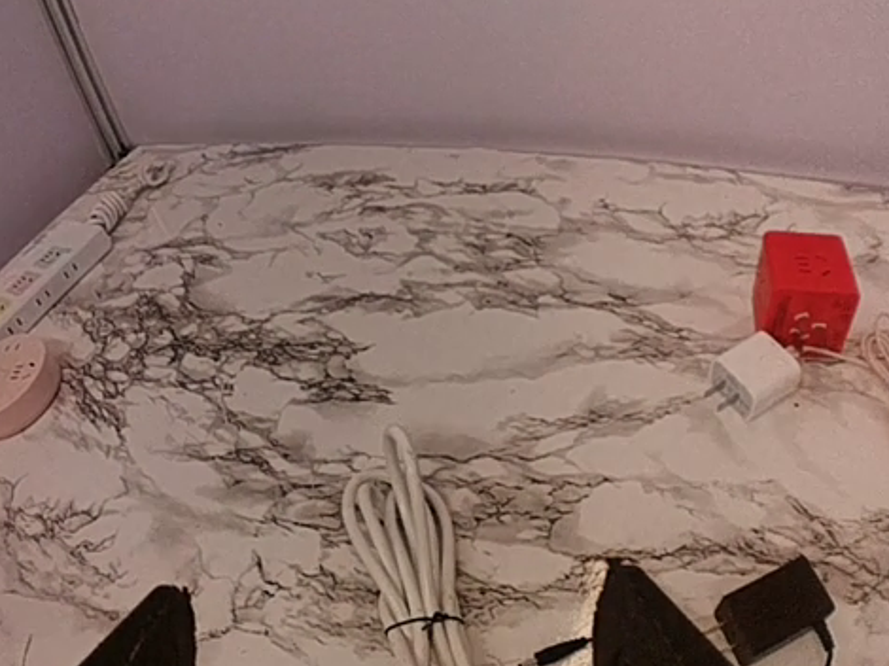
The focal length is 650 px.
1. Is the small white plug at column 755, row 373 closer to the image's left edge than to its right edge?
no
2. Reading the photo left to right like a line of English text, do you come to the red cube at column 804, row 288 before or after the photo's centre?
after
